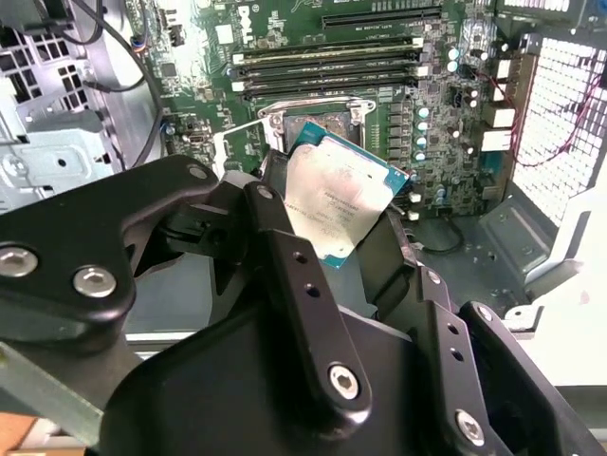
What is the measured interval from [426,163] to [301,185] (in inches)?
9.44

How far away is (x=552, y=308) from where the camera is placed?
0.245 meters

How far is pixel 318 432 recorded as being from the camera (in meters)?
0.061

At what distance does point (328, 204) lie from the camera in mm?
152

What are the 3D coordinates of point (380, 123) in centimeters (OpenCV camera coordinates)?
(7.0, -9.0, 33.4)

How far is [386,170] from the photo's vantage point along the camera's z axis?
14.6cm

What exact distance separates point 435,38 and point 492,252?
0.176 m

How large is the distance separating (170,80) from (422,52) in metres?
0.209

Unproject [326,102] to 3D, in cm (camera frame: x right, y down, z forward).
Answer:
(2.1, -10.6, 32.4)

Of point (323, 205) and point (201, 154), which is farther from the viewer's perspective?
point (201, 154)

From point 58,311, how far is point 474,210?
383 millimetres

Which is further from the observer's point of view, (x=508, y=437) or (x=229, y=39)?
(x=229, y=39)

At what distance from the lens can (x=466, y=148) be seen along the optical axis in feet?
1.109

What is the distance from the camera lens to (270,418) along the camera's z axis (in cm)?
6.1

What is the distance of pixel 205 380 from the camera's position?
2.43 inches

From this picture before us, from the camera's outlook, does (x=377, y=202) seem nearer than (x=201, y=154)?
Yes

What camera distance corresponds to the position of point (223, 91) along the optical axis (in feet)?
1.065
